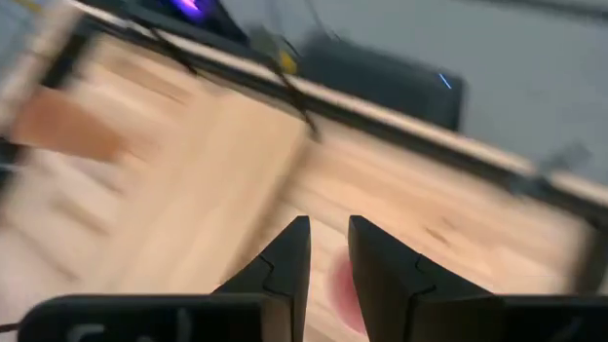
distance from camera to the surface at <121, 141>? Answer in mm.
Depth: 529 mm.

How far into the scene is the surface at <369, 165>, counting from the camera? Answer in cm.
It's roughly 40.8 cm from the lens.

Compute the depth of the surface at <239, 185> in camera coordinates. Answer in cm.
Estimated at 40.8 cm.

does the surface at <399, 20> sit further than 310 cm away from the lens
No

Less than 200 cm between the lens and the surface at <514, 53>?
Yes

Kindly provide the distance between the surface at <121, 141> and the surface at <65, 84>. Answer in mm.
Around 212 mm.

